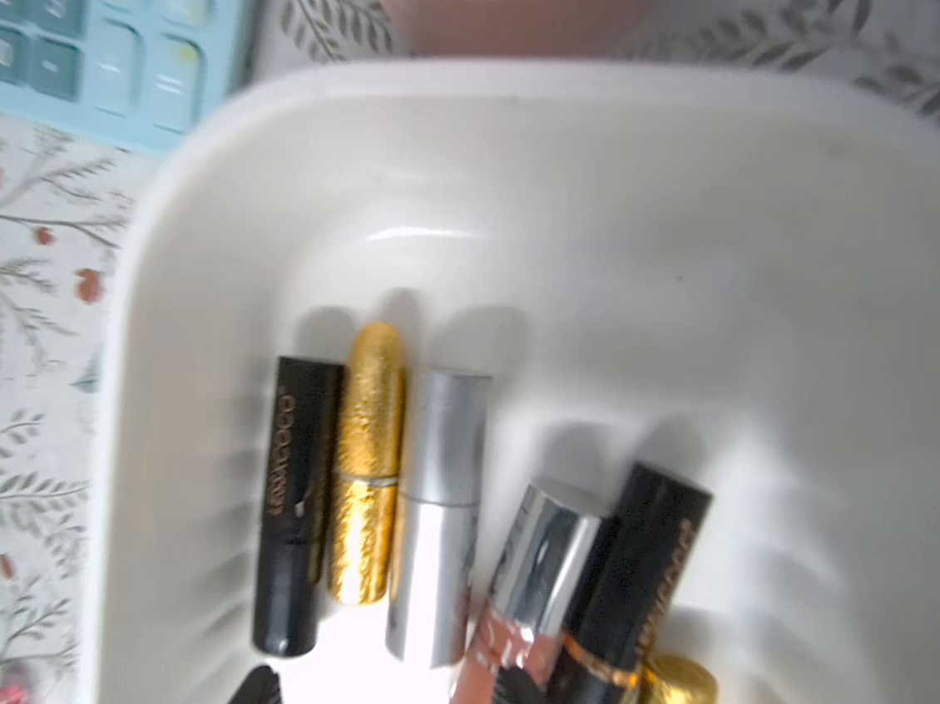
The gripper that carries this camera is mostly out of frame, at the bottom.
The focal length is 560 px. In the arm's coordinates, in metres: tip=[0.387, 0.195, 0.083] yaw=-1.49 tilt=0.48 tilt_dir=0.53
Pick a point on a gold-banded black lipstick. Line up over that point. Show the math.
Gold-banded black lipstick: at (633, 585)
Where the gripper would land: (443, 581)
Error right in the picture ≈ 0.046 m
Error up in the picture ≈ 0.004 m
Picture right, in the arm's axes = (cos(yaw), sin(yaw)) = (cos(-1.49), sin(-1.49)) = (0.081, -0.997)
Picture up, in the arm's axes = (-sin(yaw), cos(yaw)) = (0.997, 0.081)
Move = error right × picture right + error up × picture up = 0.046 × (0.081, -0.997) + 0.004 × (0.997, 0.081) = (0.008, -0.046) m
Goal = tip + move = (0.387, 0.195) + (0.008, -0.046) = (0.395, 0.149) m
Length of the move = √(0.008² + (-0.046)²) = 0.047 m
Lined up to begin with (within 0.02 m)? 0.047 ≥ 0.02, so no
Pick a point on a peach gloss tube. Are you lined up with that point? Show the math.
Peach gloss tube: at (521, 610)
Where the gripper would land: (443, 581)
Error right in the picture ≈ 0.020 m
Error up in the picture ≈ -0.005 m
Picture right, in the arm's axes = (cos(yaw), sin(yaw)) = (cos(-1.49), sin(-1.49)) = (0.081, -0.997)
Picture up, in the arm's axes = (-sin(yaw), cos(yaw)) = (0.997, 0.081)
Move = error right × picture right + error up × picture up = 0.020 × (0.081, -0.997) + (-0.005) × (0.997, 0.081) = (-0.003, -0.020) m
Goal = tip + move = (0.387, 0.195) + (-0.003, -0.020) = (0.384, 0.175) m
Length of the move = √((-0.003)² + (-0.020)²) = 0.02022 m
Lined up (within 0.02 m)? 0.02022 ≥ 0.02, so no
